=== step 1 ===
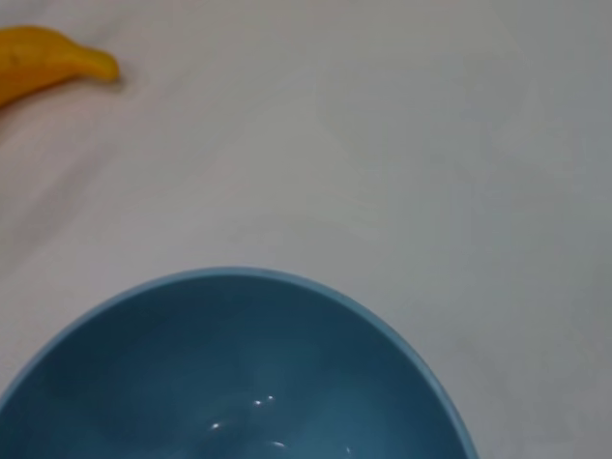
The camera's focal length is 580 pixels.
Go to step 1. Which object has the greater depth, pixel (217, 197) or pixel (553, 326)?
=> Pixel (217, 197)
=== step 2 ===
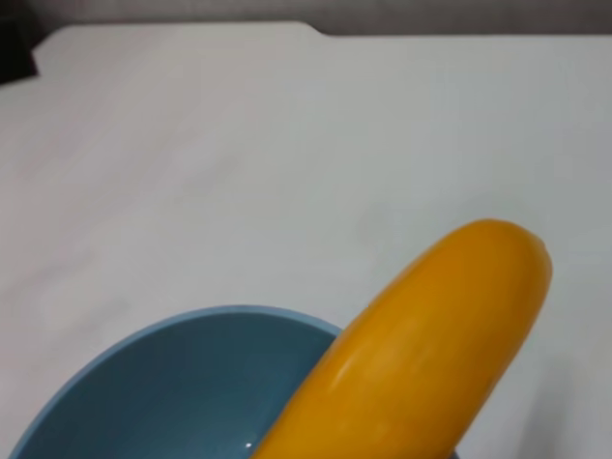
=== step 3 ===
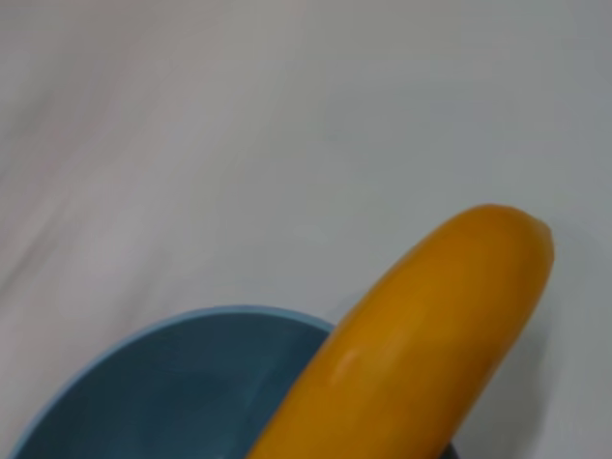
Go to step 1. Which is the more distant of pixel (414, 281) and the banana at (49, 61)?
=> The banana at (49, 61)
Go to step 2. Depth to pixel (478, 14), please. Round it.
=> 19 inches
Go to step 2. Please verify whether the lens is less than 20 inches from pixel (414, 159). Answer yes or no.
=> Yes
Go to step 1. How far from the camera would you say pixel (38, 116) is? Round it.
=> 13 inches
